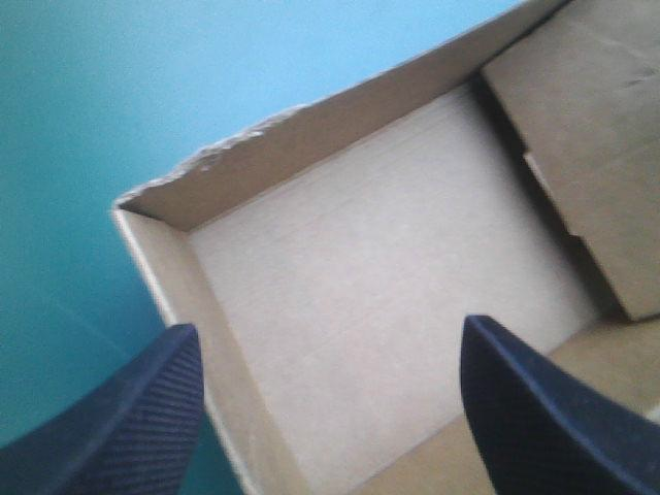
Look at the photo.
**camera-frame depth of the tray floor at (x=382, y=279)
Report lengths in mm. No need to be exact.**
approx. 322mm

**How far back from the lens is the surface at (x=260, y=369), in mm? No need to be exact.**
approx. 303mm

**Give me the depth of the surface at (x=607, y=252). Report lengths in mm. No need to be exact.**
approx. 305mm

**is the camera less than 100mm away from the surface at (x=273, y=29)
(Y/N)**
N

